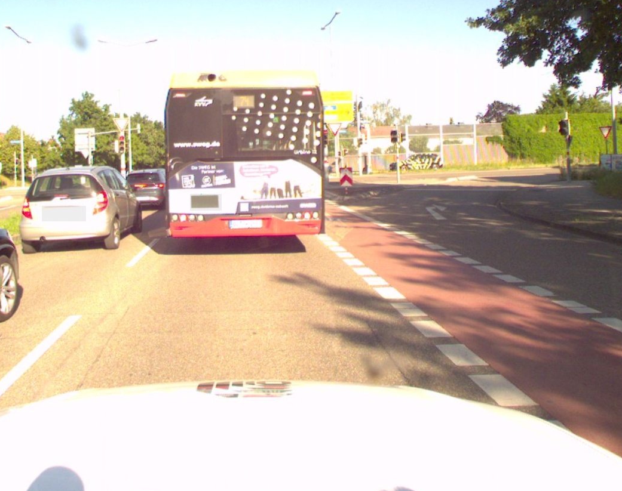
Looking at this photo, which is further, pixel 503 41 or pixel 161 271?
pixel 503 41

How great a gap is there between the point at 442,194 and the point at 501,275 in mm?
17066

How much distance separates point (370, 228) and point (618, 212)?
20.3ft

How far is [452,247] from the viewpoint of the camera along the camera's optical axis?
10.6 metres

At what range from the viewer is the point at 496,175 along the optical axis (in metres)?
38.3

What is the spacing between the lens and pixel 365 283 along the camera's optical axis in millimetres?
7515

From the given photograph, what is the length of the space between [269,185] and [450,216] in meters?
8.25

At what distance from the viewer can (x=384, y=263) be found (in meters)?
8.86

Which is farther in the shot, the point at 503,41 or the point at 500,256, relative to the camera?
the point at 503,41

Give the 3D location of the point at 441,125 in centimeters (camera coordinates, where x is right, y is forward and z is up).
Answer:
(1423, 6611, 1340)

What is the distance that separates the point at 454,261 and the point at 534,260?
3.99ft

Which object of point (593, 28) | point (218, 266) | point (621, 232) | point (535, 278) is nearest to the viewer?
point (535, 278)

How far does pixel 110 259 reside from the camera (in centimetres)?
930

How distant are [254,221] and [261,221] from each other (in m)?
0.11

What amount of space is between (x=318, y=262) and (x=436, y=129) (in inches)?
2371

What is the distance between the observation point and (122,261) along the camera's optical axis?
9.18 m

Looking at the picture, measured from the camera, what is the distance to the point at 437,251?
10148 mm

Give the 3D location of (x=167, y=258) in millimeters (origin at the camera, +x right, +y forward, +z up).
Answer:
(-2362, 9268, -207)

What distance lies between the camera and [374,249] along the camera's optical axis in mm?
10393

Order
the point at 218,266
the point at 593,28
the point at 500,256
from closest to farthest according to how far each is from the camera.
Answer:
the point at 218,266 → the point at 500,256 → the point at 593,28

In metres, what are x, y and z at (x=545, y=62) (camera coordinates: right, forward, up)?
(5.73, 14.74, 4.51)

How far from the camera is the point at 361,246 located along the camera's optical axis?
10.6m

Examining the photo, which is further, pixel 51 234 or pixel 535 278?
pixel 51 234
